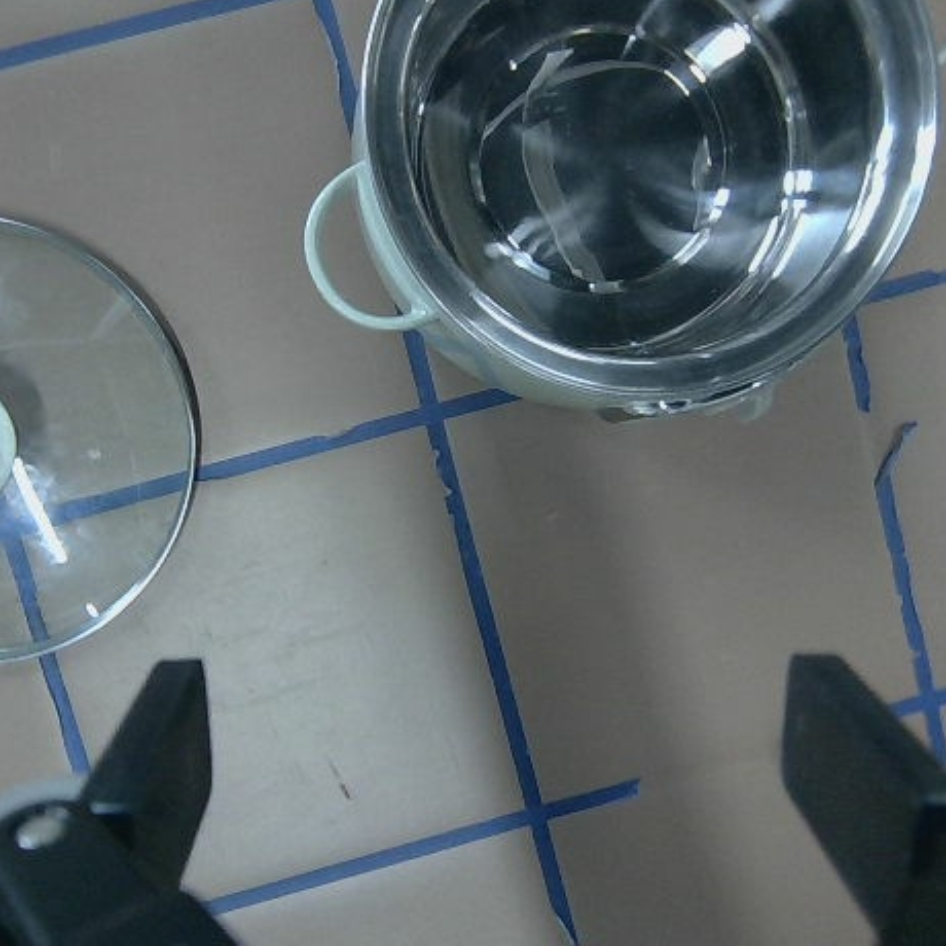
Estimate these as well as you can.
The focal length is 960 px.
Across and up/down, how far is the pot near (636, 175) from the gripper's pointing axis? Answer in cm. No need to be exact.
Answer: Shift 9 cm to the right and 11 cm up.
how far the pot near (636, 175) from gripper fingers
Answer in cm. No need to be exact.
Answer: Close to 39 cm.
